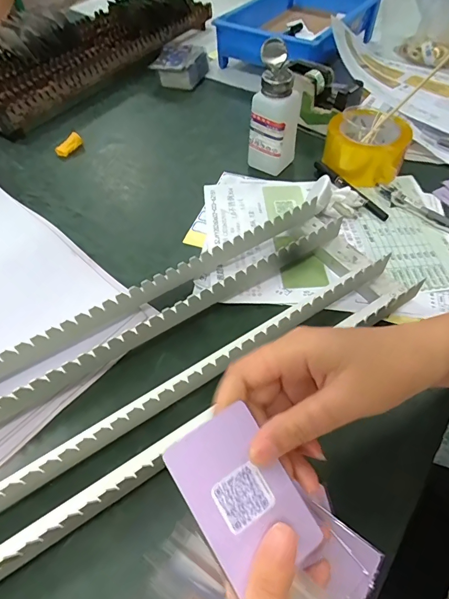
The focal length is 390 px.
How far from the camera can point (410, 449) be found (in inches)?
13.06

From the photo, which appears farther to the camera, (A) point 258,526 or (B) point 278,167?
(B) point 278,167

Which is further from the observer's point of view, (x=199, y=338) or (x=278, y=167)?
(x=278, y=167)

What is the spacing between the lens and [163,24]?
29.80 inches

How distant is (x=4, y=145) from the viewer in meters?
0.619

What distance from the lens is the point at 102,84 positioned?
718 mm

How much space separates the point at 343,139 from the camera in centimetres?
50.0

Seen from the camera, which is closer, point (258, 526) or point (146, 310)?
point (258, 526)

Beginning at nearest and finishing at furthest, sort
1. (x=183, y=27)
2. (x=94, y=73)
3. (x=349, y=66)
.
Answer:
(x=349, y=66) → (x=94, y=73) → (x=183, y=27)

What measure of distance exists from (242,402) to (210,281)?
222mm

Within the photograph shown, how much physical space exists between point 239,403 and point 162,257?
0.282m

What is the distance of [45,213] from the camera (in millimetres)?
514

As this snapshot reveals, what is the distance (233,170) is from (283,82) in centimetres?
13.2

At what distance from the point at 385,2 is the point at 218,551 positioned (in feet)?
4.047

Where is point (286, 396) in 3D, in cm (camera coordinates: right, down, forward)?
(3.9, 6.1, 24.3)

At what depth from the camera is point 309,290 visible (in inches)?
16.81

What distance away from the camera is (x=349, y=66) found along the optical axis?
2.038ft

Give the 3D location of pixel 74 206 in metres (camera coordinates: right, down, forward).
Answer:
(-0.202, -0.125, 0.522)

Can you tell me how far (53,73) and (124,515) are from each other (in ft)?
2.252

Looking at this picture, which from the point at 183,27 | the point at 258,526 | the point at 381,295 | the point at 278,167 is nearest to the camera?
the point at 258,526

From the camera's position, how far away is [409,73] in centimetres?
70.0

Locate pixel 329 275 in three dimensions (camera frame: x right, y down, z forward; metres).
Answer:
(0.120, -0.027, 0.443)

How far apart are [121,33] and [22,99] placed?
0.270 m
